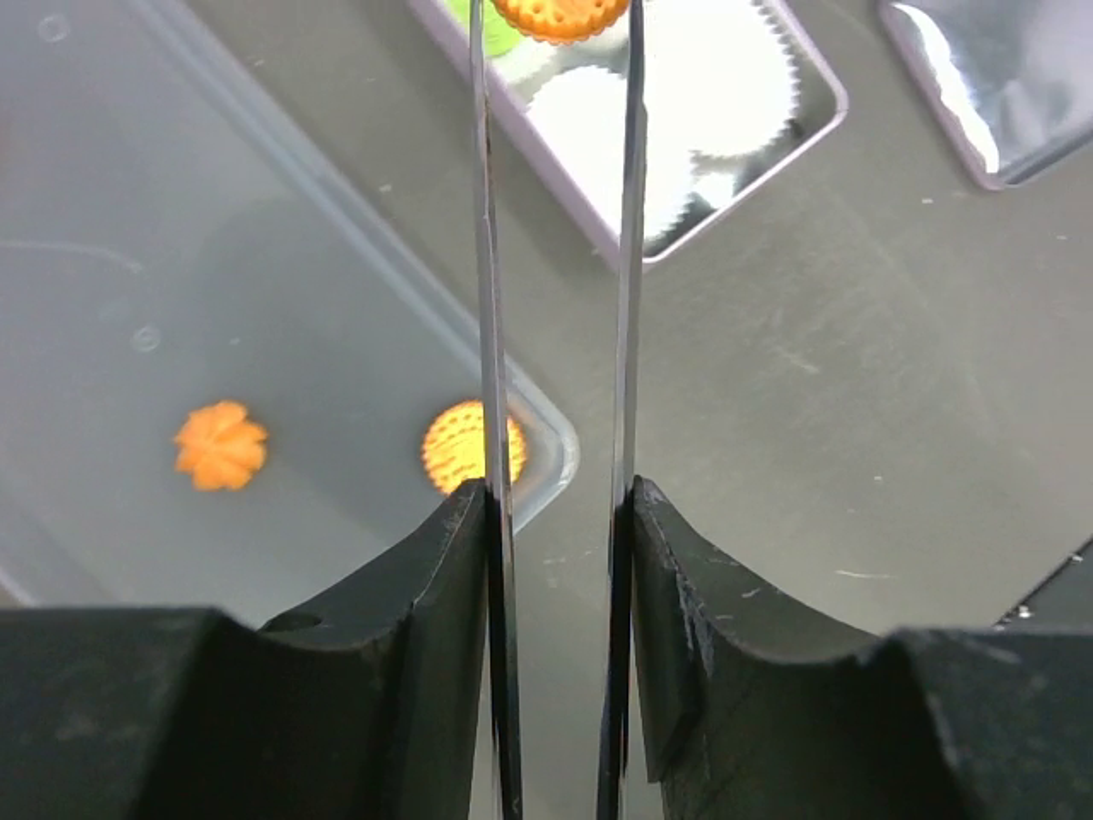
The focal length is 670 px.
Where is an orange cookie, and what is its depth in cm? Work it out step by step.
Location: (222, 451)
Opposite edges: (178, 445), (263, 445)
Span in the image = 263 - 178 = 85 px
Real span ≈ 4.0 cm
Distance = focal length * real span / span in the image = 670 * 4.0 / 85 = 31.5 cm
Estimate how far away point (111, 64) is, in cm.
31.2
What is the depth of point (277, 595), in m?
0.33
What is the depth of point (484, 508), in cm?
13.0
